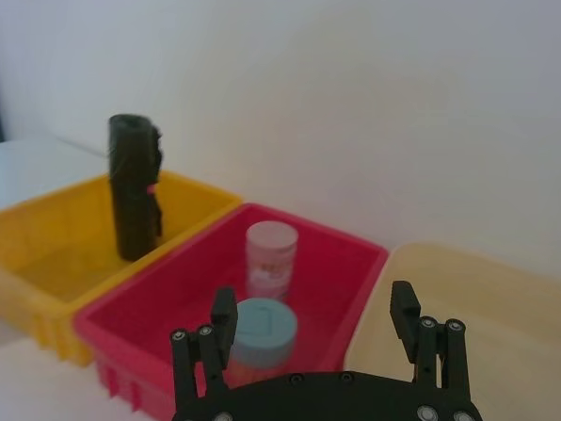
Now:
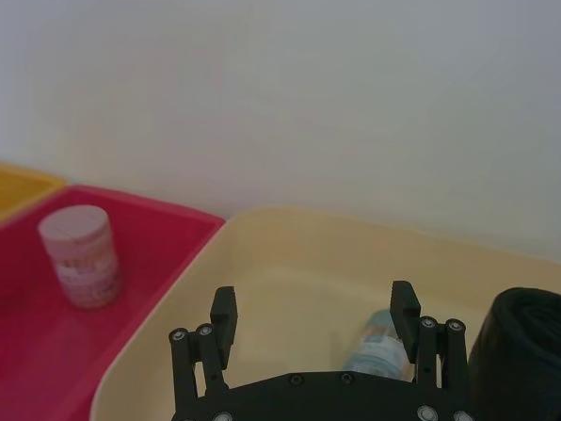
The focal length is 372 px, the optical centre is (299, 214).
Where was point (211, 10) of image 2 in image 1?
[395, 74]
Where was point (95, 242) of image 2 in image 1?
[289, 253]
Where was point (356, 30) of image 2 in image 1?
[526, 104]
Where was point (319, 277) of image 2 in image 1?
[456, 313]
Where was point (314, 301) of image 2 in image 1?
hidden
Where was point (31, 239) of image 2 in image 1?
[221, 243]
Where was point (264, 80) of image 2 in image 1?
[429, 135]
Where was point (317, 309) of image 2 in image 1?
hidden
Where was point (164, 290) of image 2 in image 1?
[359, 301]
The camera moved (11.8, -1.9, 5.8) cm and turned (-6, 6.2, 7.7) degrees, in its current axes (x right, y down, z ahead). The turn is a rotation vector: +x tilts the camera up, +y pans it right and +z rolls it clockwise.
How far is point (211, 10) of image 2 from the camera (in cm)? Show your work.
Same point in image 1: (395, 74)
Lens distortion: small
Corrected for the turn = (395, 74) rotated by (6, -6.2, -7.7) degrees = (334, 21)
Parallax in x = 334 - 211 = 123 px
Pixels from centre = 334 - 299 = 35 px
Depth = (focal length · move right - pixels from centre · move ahead) / parallax = (372 · 11.8 - 35 · 5.8) / 123 = (4389.6 - 203) / 123 = 4186.6 / 123 = 34.0 cm
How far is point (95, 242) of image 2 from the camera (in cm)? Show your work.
Same point in image 1: (289, 253)
Lens distortion: small
Corrected for the turn = (289, 253) rotated by (6, -6.2, -7.7) degrees = (251, 218)
Parallax in x = 251 - 95 = 156 px
Pixels from centre = 251 - 299 = -48 px
Depth = (focal length · move right - pixels from centre · move ahead) / parallax = (372 · 11.8 - (-48) · 5.8) / 156 = (4389.6 - (-278.4)) / 156 = 4668 / 156 = 29.9 cm
